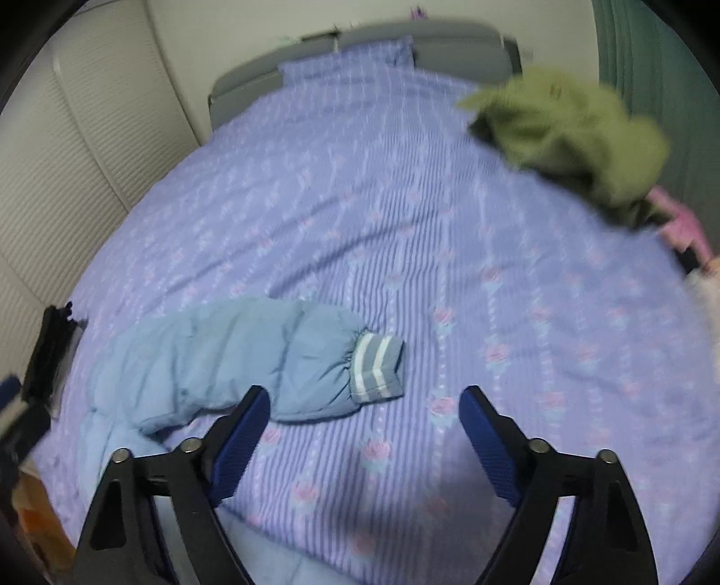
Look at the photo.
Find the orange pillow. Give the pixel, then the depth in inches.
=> Can't see any orange pillow
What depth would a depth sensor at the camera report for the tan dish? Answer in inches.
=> Not visible
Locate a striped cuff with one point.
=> column 375, row 367
